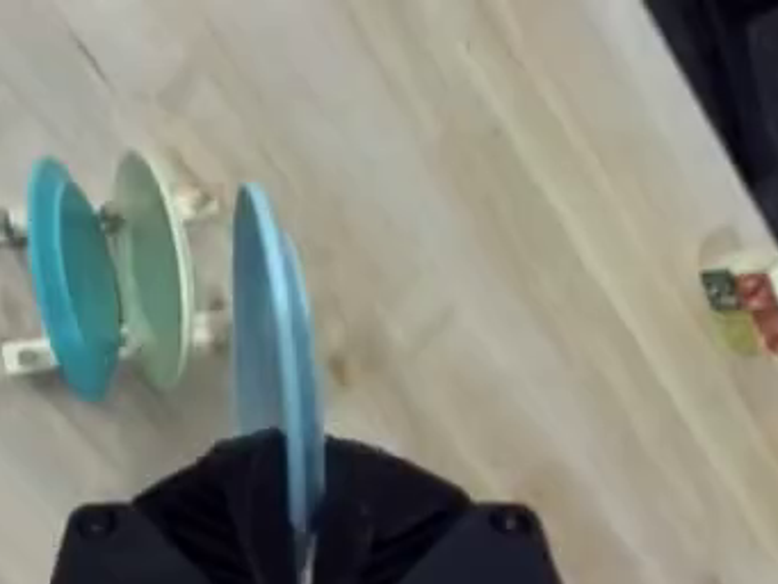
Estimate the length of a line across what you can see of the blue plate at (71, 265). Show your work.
Physical span ≈ 10.9 cm
Edge pixels: (47, 159), (102, 397)
Span in the image = sqrt((102 - 47)^2 + (397 - 159)^2) = 244 px
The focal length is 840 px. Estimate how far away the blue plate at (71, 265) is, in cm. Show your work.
Distance = focal length * physical span / span in the image = 840 * 10.9 / 244 = 37.5 cm
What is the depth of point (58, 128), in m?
0.45
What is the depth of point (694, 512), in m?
0.60
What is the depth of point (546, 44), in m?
0.53
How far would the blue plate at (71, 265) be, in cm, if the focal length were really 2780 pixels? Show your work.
Distance = focal length * physical span / span in the image = 2780 * 10.9 / 244 = 124.2 cm
